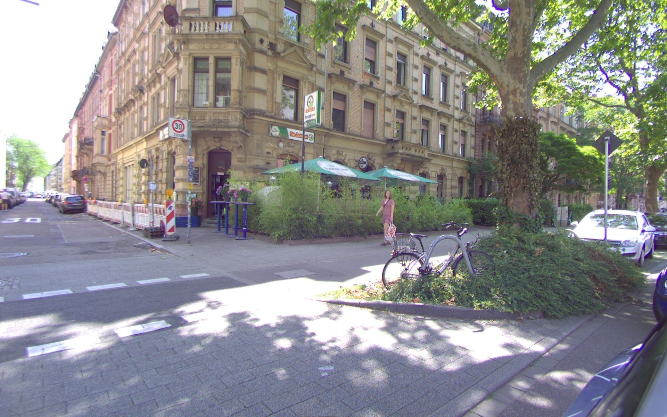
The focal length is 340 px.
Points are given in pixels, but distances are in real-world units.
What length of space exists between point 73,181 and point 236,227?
68.7 metres

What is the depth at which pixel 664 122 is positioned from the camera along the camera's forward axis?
15383mm

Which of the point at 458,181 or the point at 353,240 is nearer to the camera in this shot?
the point at 353,240

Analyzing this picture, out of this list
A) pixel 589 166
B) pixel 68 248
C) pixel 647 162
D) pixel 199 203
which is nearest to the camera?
pixel 68 248

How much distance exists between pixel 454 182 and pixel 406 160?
20.7 feet

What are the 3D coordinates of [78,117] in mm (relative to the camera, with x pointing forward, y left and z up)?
(58328, 42415, 14097)

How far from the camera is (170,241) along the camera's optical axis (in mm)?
11025

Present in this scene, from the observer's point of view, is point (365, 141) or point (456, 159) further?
point (456, 159)

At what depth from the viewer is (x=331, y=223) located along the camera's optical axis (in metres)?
11.6

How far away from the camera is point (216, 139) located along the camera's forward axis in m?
15.9

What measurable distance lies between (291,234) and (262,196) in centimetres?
243

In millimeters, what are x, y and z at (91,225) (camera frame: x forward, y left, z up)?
(17501, 12057, -999)

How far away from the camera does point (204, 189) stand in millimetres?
16326

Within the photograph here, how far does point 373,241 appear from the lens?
39.1 feet

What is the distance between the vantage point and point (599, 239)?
7.83 m

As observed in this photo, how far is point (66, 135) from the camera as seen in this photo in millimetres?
78131

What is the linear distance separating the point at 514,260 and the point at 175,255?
7.53m

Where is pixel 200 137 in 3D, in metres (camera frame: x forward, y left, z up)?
(16.14, 6.02, 3.02)

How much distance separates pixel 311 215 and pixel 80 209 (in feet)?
89.6

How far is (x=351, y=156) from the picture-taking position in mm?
20325

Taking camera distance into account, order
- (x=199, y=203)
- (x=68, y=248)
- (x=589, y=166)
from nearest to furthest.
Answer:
(x=68, y=248)
(x=199, y=203)
(x=589, y=166)

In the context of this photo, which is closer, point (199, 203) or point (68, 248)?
point (68, 248)

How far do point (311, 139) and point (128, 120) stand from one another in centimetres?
1775
